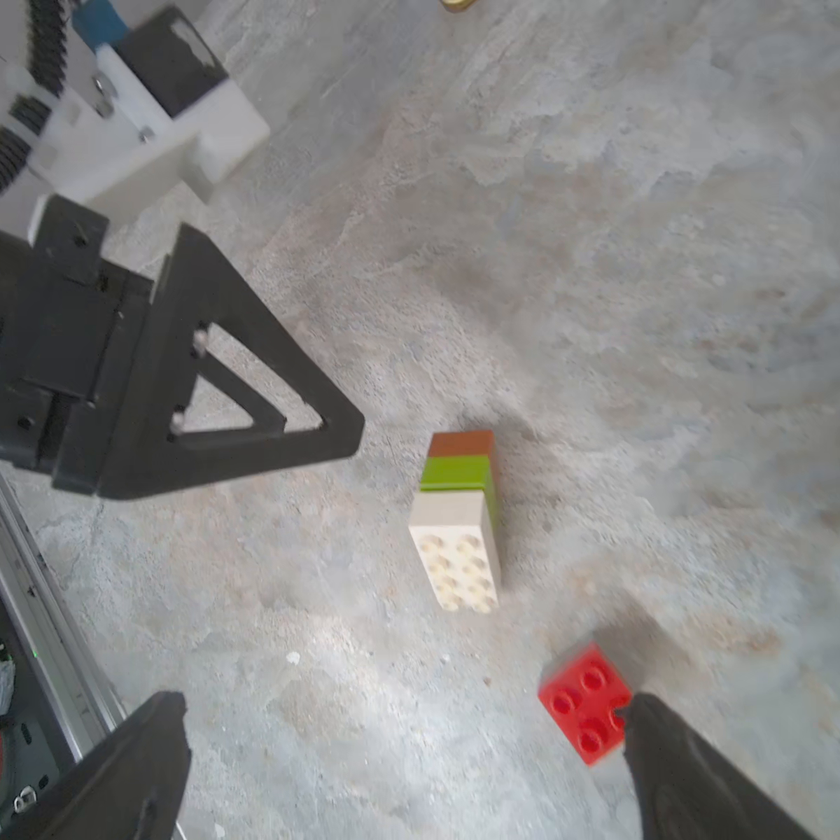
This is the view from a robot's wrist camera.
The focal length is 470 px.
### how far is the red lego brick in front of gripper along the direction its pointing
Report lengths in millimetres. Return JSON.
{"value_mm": 72}

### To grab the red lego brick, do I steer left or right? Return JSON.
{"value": "right"}

